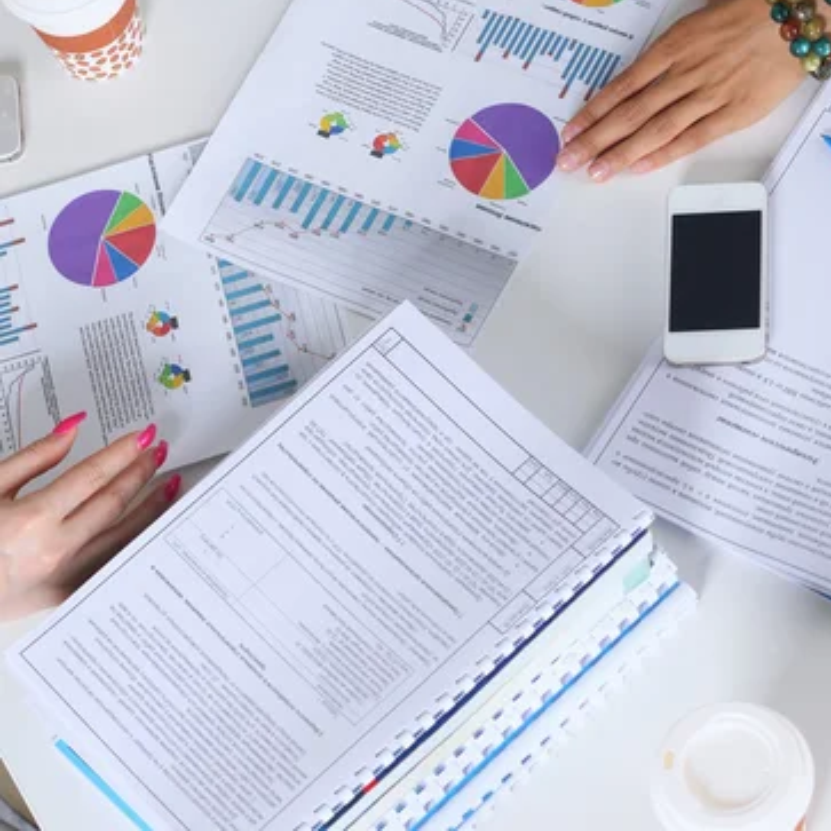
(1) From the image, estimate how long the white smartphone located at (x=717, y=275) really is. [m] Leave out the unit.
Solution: 0.10
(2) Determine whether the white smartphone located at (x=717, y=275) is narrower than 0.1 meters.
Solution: Yes.
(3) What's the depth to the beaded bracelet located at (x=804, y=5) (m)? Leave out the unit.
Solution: 1.52
